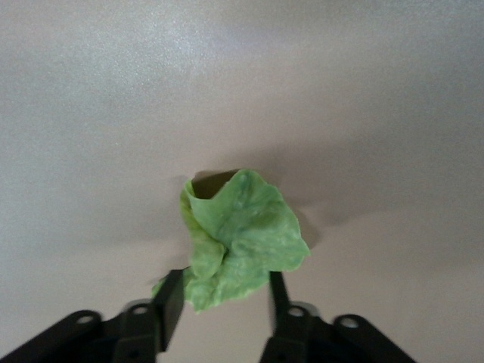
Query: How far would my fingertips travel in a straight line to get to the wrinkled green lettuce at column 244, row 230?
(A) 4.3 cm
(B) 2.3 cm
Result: (A) 4.3 cm
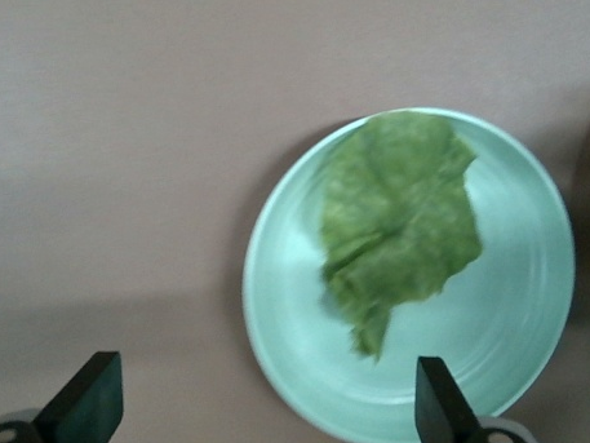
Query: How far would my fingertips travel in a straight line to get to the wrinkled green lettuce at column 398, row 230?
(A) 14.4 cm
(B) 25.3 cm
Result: (A) 14.4 cm
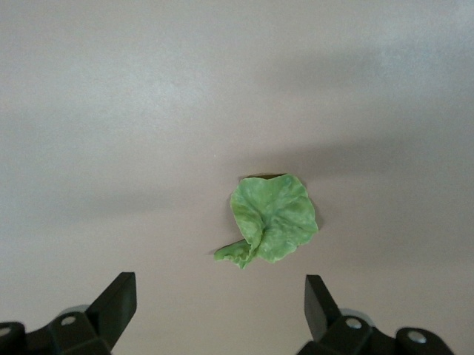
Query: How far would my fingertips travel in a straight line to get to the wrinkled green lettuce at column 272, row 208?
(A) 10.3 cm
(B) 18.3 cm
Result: (B) 18.3 cm
